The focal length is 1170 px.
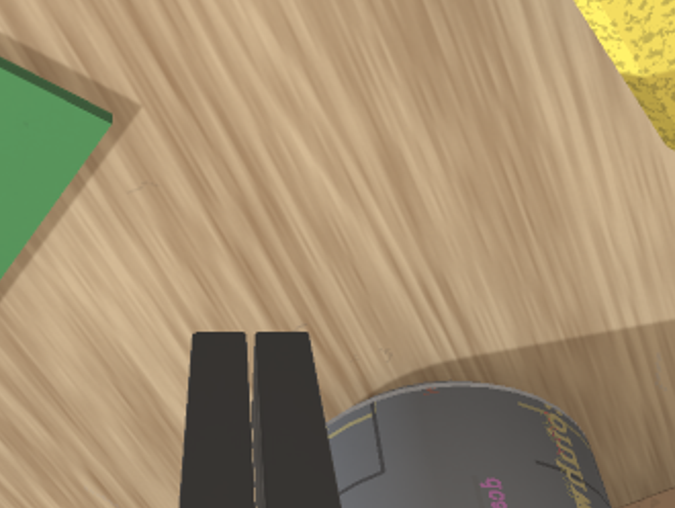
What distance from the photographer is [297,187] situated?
0.544ft

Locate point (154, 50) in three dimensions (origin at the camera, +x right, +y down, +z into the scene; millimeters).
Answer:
(-23, -26, 149)

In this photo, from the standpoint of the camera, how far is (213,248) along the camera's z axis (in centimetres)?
17.2

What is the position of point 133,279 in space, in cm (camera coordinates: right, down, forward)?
(-3.1, 0.4, 17.4)

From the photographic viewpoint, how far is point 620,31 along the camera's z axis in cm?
12.2

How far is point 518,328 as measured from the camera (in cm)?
18.9

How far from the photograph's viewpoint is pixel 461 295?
183 millimetres

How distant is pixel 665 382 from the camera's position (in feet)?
0.657

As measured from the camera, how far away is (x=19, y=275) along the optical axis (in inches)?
6.74

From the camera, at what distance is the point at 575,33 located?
15.4 centimetres

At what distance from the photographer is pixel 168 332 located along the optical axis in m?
0.182

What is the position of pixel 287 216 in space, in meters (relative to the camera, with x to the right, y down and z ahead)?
(-0.007, -0.005, 0.169)
